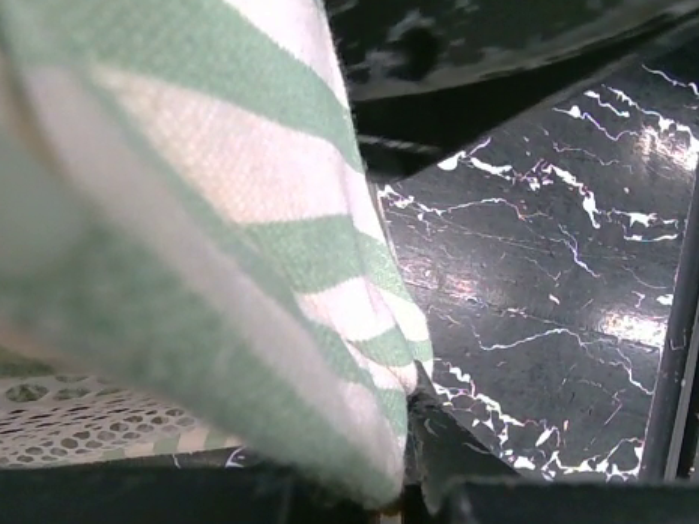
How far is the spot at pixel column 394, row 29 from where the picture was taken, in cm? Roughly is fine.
around 9 cm

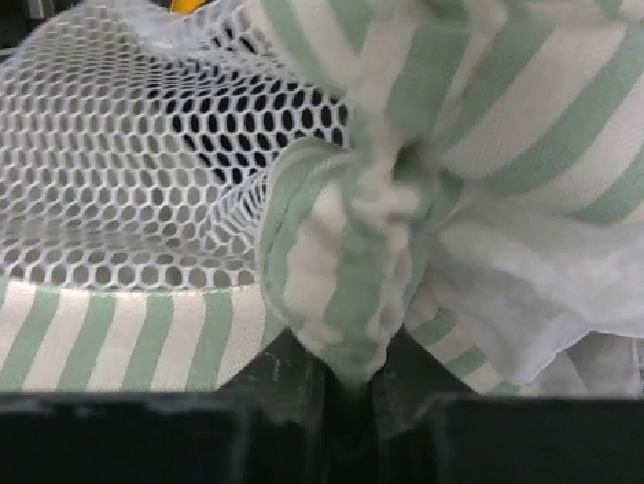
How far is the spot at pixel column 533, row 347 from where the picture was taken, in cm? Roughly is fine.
around 15 cm

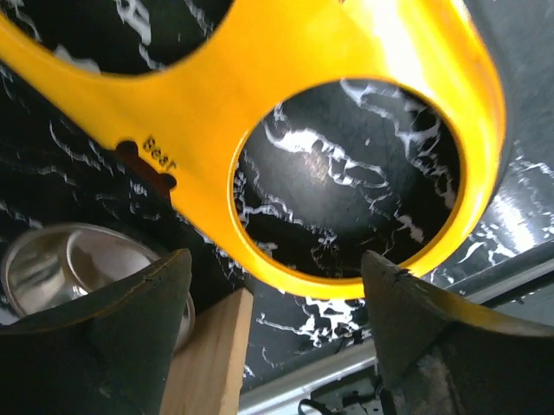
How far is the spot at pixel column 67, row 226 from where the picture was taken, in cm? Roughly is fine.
around 21 cm

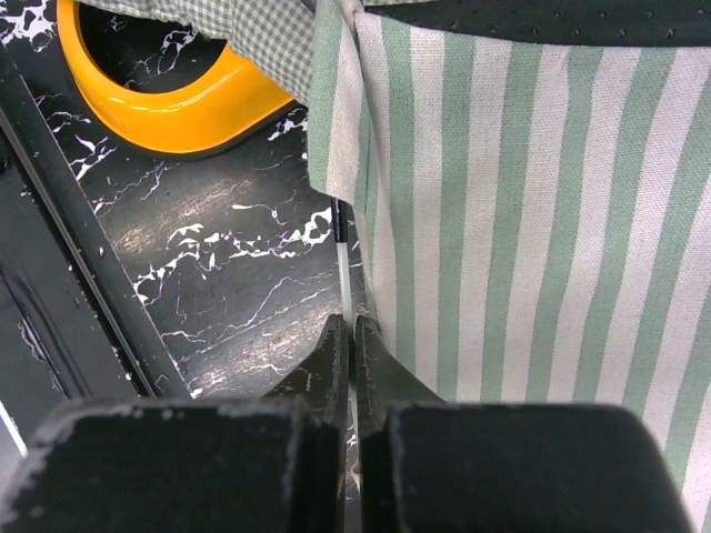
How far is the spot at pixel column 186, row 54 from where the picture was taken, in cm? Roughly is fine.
around 39 cm

